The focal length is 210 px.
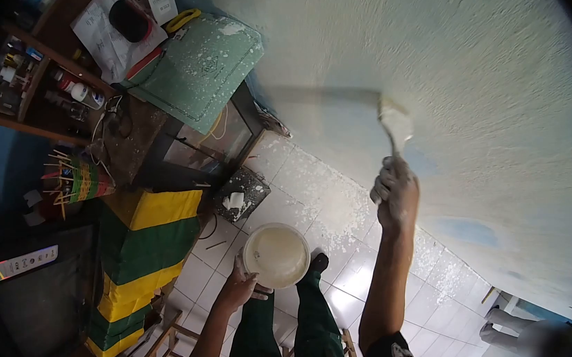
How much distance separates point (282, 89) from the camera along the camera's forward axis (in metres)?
0.57

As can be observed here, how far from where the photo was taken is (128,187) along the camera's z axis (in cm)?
33.6

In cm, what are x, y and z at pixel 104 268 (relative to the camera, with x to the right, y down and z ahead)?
(-52.0, 25.2, 40.1)

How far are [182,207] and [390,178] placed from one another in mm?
592

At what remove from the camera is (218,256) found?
1067mm

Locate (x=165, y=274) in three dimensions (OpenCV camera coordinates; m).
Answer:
(-0.466, 0.365, 0.668)

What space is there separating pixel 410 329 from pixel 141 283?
1613mm

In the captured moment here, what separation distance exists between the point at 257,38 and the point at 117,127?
0.34m

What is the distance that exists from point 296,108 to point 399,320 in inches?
24.56

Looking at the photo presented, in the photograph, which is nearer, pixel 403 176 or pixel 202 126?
pixel 403 176

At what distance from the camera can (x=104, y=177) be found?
34.7cm

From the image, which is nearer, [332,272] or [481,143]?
[481,143]

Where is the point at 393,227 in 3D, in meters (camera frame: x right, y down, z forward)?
(0.150, 0.067, 0.264)

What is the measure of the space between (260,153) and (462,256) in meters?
1.48

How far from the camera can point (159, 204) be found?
0.48 metres

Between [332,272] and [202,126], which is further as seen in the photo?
[332,272]

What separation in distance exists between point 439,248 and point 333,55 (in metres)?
1.32

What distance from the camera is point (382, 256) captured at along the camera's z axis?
289 millimetres

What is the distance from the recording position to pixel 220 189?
877 mm

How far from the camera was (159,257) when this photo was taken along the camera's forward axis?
58.9cm

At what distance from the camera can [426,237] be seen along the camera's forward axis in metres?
1.05
